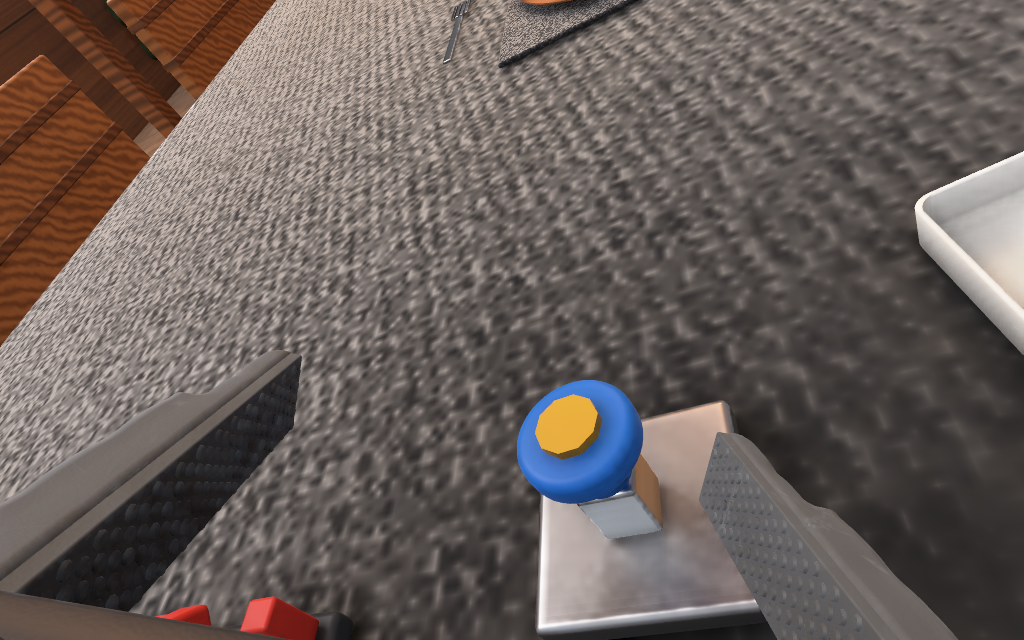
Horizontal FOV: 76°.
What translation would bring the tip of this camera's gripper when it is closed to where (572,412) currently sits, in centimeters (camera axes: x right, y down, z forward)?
(2.3, -0.1, 2.6)

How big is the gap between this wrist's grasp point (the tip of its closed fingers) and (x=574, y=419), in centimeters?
3.4

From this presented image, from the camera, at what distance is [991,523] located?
0.223 meters

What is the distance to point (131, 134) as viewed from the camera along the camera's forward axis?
5765 millimetres

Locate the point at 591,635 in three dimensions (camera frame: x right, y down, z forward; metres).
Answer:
(0.030, 0.121, 0.253)

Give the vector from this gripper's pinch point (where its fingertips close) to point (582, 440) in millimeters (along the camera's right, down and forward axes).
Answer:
(26, 7, 16)

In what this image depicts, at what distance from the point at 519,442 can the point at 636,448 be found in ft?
0.142

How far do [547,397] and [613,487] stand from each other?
43mm

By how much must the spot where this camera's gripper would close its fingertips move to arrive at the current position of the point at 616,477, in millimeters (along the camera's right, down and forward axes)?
(37, 18, 13)

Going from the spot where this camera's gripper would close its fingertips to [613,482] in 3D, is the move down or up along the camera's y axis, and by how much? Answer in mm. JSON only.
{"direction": "down", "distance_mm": 20}

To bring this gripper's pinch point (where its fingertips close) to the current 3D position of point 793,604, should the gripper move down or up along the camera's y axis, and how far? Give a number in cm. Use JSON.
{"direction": "down", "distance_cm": 2.7}

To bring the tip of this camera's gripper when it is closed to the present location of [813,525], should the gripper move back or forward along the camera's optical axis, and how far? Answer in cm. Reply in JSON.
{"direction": "back", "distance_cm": 5.6}

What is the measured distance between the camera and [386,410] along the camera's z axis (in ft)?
1.378

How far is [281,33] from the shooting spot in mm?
1440

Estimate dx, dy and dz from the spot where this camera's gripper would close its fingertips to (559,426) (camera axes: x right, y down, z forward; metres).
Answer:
(0.019, 0.003, 0.025)

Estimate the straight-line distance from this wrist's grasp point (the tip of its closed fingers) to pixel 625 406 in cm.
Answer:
4.7

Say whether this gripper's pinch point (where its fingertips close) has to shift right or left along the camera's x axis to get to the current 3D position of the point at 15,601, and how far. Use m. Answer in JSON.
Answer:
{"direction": "left", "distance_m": 0.050}

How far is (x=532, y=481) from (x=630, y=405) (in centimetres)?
4.3

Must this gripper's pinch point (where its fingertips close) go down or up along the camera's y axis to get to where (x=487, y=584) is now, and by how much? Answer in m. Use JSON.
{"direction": "down", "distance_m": 0.087}

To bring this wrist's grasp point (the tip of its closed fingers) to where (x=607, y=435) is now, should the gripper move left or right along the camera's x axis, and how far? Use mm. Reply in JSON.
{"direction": "right", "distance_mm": 34}
